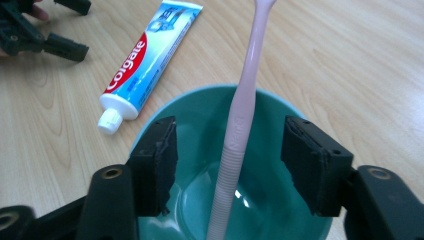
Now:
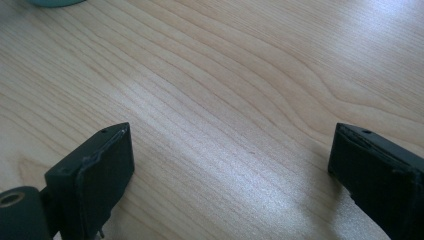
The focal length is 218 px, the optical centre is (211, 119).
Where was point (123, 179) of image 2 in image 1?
on the gripper
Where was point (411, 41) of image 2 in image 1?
out of view
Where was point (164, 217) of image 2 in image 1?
out of view
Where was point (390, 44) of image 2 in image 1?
out of view
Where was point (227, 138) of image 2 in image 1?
out of view
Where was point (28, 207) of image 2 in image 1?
on the gripper
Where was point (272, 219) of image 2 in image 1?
out of view
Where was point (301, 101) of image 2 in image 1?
out of view
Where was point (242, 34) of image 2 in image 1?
out of view
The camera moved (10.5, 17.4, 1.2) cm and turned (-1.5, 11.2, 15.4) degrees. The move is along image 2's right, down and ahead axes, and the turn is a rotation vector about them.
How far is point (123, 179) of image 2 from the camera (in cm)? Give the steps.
Same point in image 1: it moves with the camera, so can't triangulate
Depth by eye ~ 7.8 cm
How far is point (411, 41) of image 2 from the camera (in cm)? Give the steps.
Same point in image 1: out of view, so can't triangulate
Depth by eye ~ 13.5 cm
